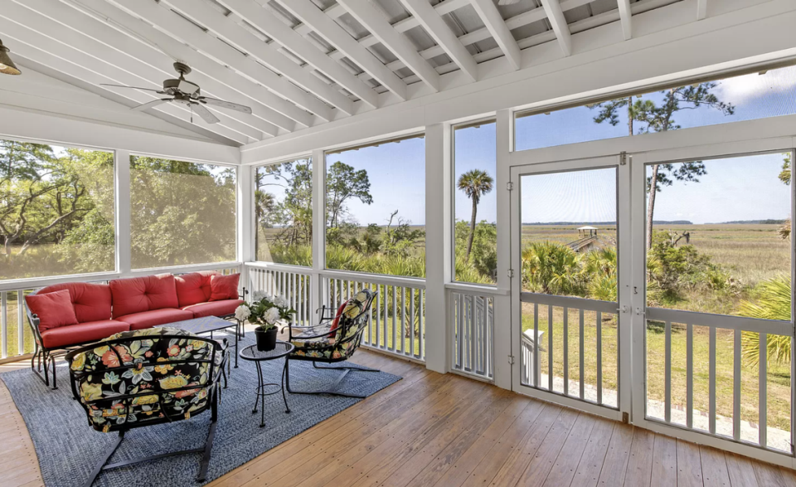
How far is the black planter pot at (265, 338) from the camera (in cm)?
318.0
